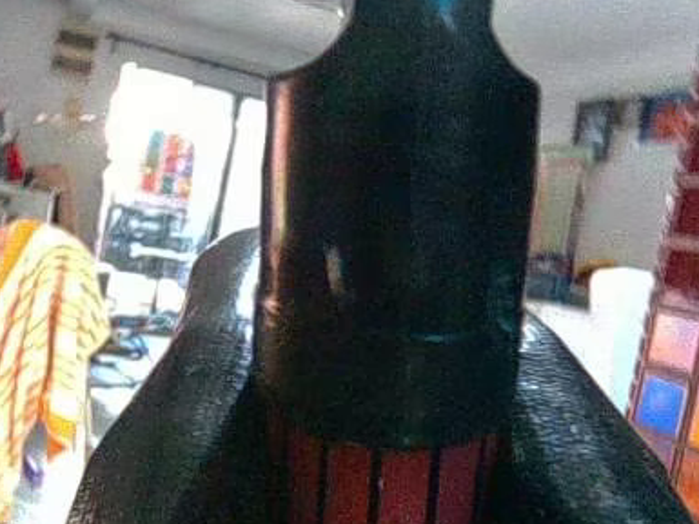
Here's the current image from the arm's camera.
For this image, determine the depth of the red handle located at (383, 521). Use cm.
6.0 cm
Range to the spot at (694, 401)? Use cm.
59.2 cm
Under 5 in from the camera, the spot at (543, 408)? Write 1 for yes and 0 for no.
1
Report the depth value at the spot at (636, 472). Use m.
0.058 m
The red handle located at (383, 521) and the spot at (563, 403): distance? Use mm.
18 mm
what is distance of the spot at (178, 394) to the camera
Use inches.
2.4 in
